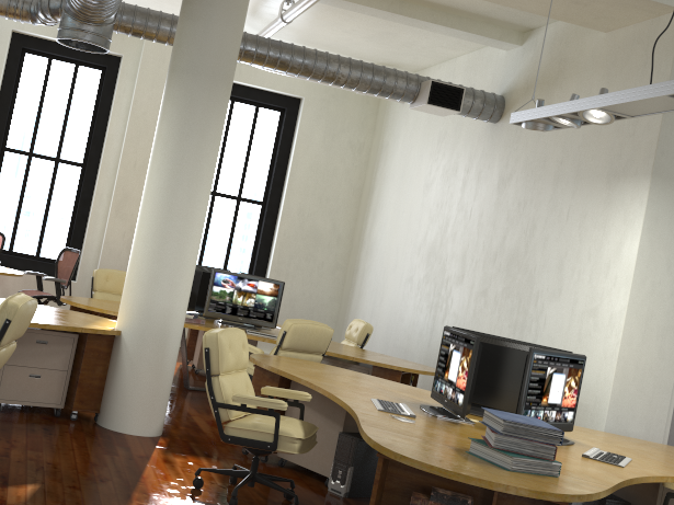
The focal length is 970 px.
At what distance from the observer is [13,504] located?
488cm

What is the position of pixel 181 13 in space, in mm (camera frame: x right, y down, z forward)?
(-1206, -1855, 7403)

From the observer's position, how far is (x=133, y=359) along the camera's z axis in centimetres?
722

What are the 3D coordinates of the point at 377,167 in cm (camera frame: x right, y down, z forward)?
(57, -125, 1430)

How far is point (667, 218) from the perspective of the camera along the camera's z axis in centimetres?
822

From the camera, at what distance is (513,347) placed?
679cm

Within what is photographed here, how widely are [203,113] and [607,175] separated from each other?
3.65 metres

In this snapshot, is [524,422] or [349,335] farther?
[349,335]

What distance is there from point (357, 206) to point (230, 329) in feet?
28.4

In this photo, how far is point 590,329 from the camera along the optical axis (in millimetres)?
8549

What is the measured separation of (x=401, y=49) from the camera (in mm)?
12445

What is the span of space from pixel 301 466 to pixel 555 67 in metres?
5.03

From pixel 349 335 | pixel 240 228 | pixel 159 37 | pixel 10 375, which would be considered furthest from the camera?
pixel 240 228

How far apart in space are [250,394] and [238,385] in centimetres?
24

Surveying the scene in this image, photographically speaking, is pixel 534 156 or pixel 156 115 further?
pixel 156 115

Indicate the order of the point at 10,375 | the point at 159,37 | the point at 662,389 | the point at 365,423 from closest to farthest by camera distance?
the point at 365,423 < the point at 10,375 < the point at 662,389 < the point at 159,37

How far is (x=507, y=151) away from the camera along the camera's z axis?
34.7 feet

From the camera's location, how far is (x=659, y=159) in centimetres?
817

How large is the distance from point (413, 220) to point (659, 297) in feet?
15.6

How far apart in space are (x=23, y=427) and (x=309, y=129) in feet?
28.1

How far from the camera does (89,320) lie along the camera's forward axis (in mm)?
7570

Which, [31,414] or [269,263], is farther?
[269,263]

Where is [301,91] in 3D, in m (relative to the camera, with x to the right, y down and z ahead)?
(-0.53, -2.39, 14.37)
